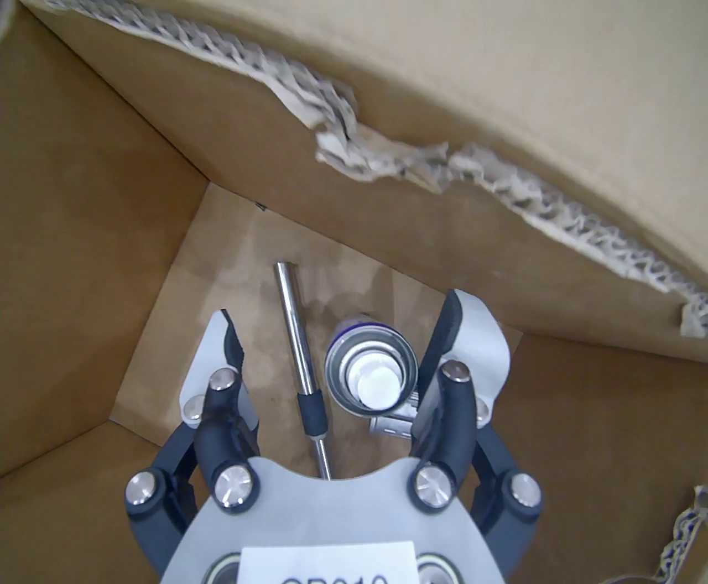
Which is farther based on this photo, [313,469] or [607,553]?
[313,469]

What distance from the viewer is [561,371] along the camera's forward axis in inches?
7.57

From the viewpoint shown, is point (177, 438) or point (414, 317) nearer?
point (177, 438)

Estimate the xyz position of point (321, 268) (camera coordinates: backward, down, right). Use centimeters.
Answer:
(-24.0, -2.1, -2.3)

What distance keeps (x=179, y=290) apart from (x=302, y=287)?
0.344ft

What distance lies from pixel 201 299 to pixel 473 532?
235 millimetres

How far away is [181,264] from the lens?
0.232 meters

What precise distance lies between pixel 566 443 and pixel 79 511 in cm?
30.3

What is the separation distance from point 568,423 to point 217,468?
208 mm

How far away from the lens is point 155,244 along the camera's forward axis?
0.205m

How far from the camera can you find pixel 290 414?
236 mm

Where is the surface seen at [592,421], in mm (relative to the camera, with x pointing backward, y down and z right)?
(-153, 77, 148)

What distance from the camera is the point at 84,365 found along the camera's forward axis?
179mm

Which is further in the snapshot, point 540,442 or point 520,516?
point 540,442

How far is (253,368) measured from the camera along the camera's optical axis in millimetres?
234

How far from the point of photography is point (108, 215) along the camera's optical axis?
0.512 ft

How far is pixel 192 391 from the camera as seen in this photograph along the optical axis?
95 millimetres

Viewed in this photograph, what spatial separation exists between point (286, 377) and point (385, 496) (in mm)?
185

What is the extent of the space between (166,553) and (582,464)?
0.203 m

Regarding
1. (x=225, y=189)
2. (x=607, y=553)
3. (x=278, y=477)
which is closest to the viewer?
(x=278, y=477)

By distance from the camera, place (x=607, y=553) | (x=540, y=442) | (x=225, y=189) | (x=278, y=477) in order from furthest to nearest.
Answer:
(x=225, y=189), (x=540, y=442), (x=607, y=553), (x=278, y=477)

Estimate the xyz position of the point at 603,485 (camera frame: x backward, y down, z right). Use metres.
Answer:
(-0.129, 0.100, 0.135)

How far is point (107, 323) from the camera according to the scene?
7.34 inches
